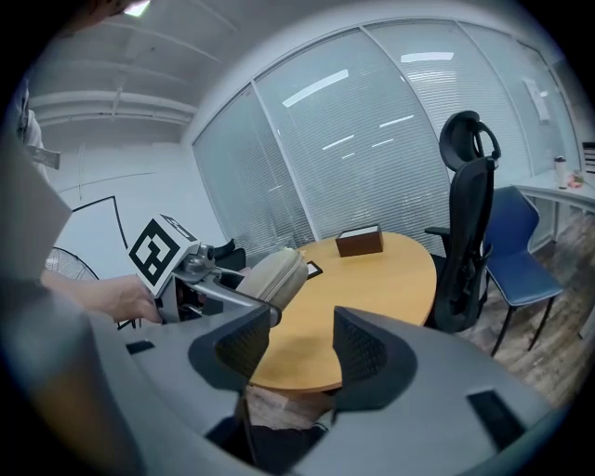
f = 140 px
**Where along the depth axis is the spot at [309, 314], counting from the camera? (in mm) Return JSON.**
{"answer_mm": 373}

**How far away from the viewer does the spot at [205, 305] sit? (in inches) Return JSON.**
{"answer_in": 4.5}

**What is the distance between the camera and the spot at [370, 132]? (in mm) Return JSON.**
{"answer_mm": 761}

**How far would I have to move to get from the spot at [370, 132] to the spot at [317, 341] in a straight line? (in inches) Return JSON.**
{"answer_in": 45.6}

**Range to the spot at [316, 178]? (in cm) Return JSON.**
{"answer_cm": 101.2}

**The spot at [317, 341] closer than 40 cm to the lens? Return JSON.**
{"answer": true}

